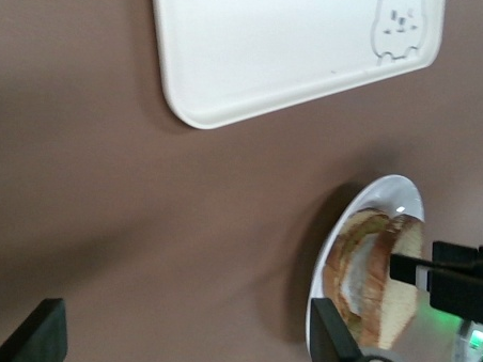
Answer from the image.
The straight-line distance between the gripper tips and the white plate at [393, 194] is 13.9 inches.
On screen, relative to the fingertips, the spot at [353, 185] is higher.
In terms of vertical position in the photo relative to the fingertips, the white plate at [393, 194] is further up.
